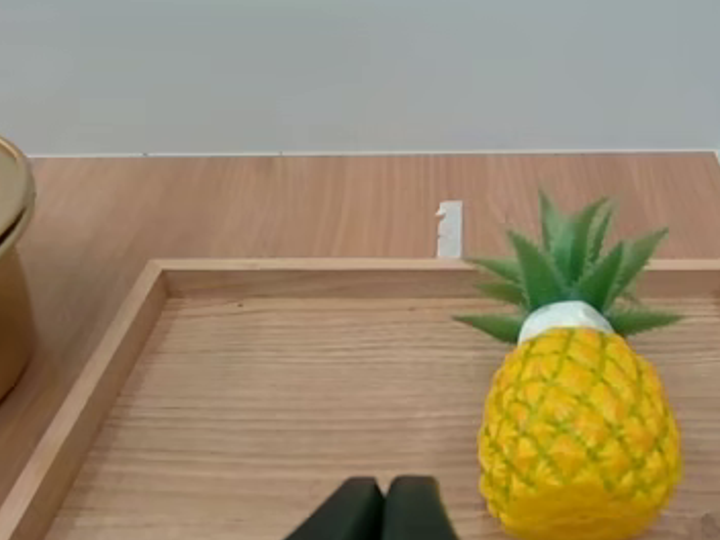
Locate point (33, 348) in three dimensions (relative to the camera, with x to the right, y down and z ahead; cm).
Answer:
(-13.4, 3.3, 35.0)

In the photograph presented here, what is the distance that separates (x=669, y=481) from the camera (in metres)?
0.204

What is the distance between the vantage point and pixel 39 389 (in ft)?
1.101

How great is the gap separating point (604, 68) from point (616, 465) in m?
0.298

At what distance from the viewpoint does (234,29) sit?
45.2cm

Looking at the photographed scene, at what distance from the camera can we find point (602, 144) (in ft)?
1.521

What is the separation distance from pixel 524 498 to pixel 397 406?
0.303ft

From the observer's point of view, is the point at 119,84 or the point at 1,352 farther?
the point at 119,84

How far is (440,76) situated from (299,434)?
24.6cm

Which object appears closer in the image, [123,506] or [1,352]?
[123,506]

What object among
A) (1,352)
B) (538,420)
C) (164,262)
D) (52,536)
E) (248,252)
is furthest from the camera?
(248,252)

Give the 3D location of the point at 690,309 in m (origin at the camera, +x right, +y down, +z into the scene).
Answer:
(0.140, 0.017, 0.321)

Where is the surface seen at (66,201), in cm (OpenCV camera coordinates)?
(-16.0, -3.8, 46.8)

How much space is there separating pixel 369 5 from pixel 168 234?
0.161 metres

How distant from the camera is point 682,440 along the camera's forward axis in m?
0.264

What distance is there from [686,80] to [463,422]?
267 mm

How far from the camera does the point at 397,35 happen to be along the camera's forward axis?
0.442 m

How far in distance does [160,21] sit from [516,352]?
0.310 metres

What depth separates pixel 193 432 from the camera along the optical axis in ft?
0.964

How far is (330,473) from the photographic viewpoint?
27.0cm

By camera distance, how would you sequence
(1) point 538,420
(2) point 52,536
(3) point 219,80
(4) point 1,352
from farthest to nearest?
1. (3) point 219,80
2. (4) point 1,352
3. (2) point 52,536
4. (1) point 538,420

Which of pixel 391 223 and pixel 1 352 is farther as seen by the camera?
pixel 391 223

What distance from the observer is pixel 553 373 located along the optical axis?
21.9 centimetres
